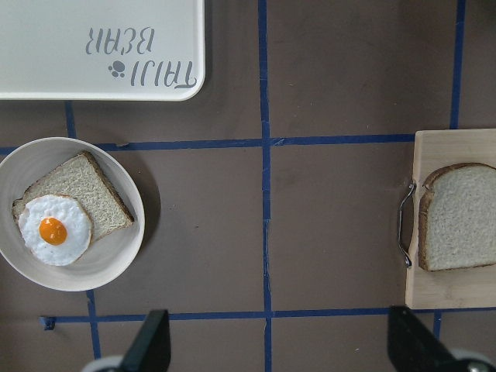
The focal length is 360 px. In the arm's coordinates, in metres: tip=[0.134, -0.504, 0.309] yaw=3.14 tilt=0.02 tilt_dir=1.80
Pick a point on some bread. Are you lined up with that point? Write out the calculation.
Bread: at (457, 211)
Spot straight below the gripper: (258, 199)
Error right in the image ≈ 0.247 m
Error up in the image ≈ -0.017 m
Image right, in the arm's axes = (cos(yaw), sin(yaw)) = (cos(3.14), sin(3.14)) = (-1.000, 0.002)
Image up, in the arm's axes = (-sin(yaw), cos(yaw)) = (-0.002, -1.000)
Move = error right · image right + error up · image up = 0.247 · (-1.000, 0.002) + (-0.017) · (-0.002, -1.000) = (-0.247, 0.017) m
Target = tip + move = (0.134, -0.504) + (-0.247, 0.017) = (-0.113, -0.487) m
Length of the move = √((-0.247)² + 0.017²) = 0.248 m
Lined up (within 0.02 m)? 0.248 ≥ 0.02, so no
